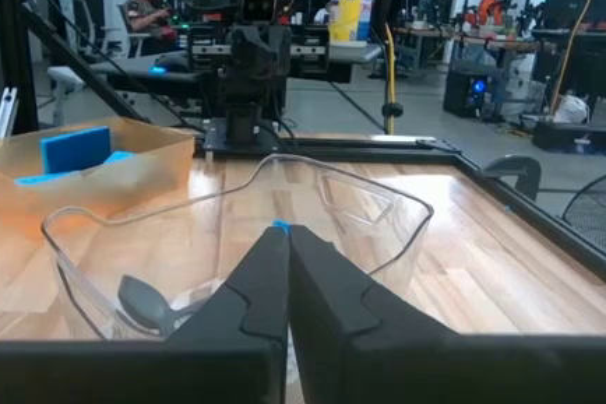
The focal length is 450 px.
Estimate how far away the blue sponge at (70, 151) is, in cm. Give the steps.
Real span: about 9.8 cm
Opposite edges: (42, 158), (109, 144)
Span in pixels = sqrt((109 - 42)^2 + (158 - 144)^2) = 68 px
Distance from the camera = focal length * real span / span in pixels = 450 * 9.8 / 68 = 64.9 cm
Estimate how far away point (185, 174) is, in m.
0.638
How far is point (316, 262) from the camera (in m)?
0.083
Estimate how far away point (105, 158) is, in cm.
68.0
